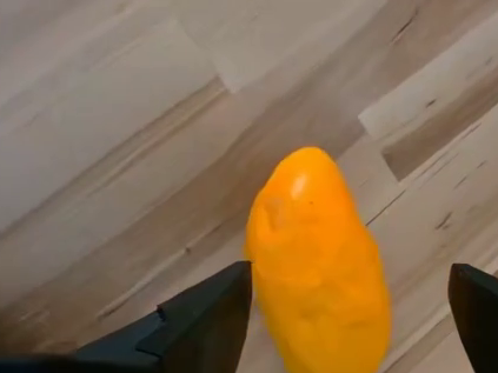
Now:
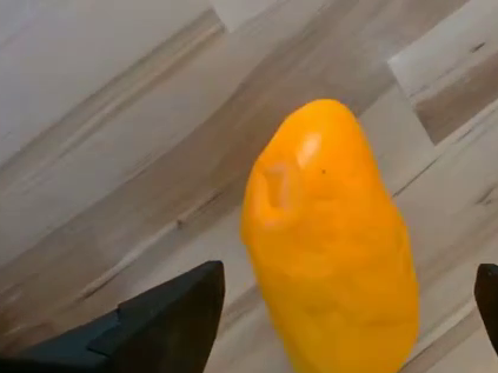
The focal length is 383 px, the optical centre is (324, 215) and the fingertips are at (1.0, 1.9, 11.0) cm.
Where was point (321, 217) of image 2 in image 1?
[310, 237]
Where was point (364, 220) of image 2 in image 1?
[344, 239]
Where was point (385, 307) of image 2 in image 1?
[364, 311]
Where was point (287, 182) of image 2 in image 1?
[282, 211]
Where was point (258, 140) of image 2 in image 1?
[255, 179]
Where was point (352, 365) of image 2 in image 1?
[339, 361]
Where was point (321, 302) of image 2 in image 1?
[313, 307]
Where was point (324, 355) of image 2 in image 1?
[316, 352]
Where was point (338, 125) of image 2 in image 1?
[320, 166]
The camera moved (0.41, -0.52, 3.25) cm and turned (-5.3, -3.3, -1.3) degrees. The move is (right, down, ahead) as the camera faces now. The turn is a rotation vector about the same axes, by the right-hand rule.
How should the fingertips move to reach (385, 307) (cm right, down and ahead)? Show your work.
In image 1: (364, 311)
Lens distortion: small
Corrected for the turn = (364, 311) rotated by (5.3, 3.3, 1.3) degrees = (384, 276)
Disparity in y = 276 - 307 = -31 px
Pixels from centre = 276 - 215 = 61 px
Depth = (focal length * move down - pixels from centre * move ahead) / disparity = (383 * (-0.52) - 61 * 3.25) / (-31) = (-199.16 - 198.25) / (-31) = -397.41 / (-31) = 12.8 cm
Right of the camera = (x - centre x) * depth / focal length = (385 - 324) * 12.8 / 383 = 2.0 cm
Down from the camera = (y - centre y) * depth / focal length = (307 - 215) * 12.8 / 383 = 3.1 cm
From the fingertips = (right, down, depth) - fingertips = (2.0, 3.1, 12.8) - (1.0, 1.9, 11.0) = (1.0, 1.2, 1.8) cm
Between the fingers? maybe
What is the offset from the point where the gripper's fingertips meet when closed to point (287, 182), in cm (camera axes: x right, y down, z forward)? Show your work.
In image 1: (282, 211)
Lens distortion: small
Corrected for the turn = (282, 211) rotated by (5.3, 3.3, 1.3) degrees = (305, 175)
Disparity in x = 305 - 287 = 18 px
Pixels from centre = 305 - 324 = -19 px
Depth = (focal length * move right - pixels from centre * move ahead) / disparity = (383 * 0.41 - (-19) * 3.25) / 18 = (157.03 - (-61.75)) / 18 = 218.78 / 18 = 12.2 cm
Right of the camera = (x - centre x) * depth / focal length = (287 - 324) * 12.2 / 383 = -1.2 cm
Down from the camera = (y - centre y) * depth / focal length = (182 - 215) * 12.2 / 383 = -1.1 cm
From the fingertips = (right, down, depth) - fingertips = (-1.2, -1.1, 12.2) - (1.0, 1.9, 11.0) = (-2.2, -3.0, 1.2) cm
Between the fingers? no
